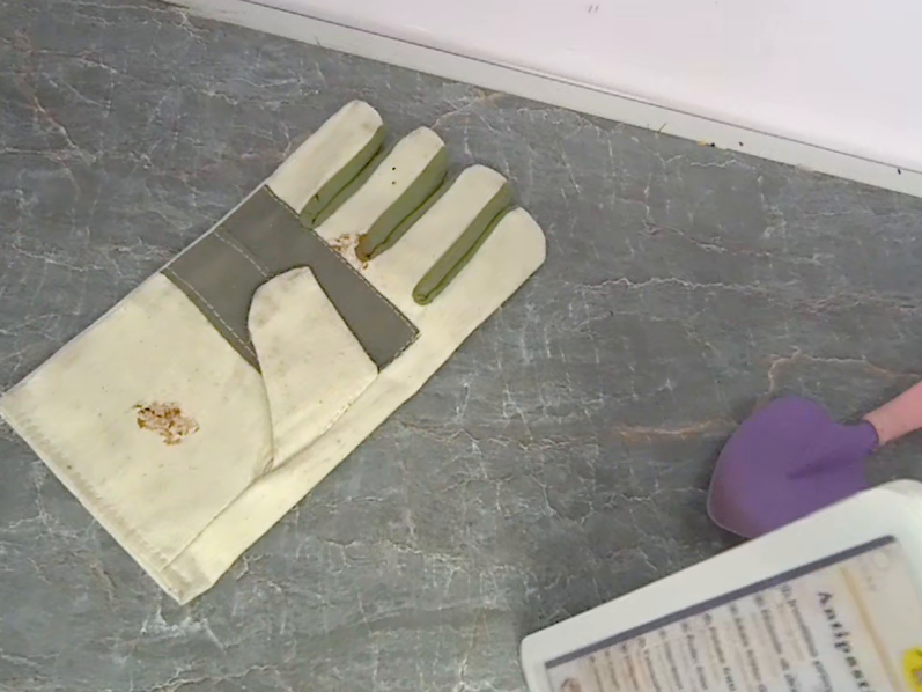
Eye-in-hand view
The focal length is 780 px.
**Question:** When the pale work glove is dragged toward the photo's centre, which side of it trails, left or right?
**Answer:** left

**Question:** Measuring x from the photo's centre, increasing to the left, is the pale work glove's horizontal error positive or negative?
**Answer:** positive

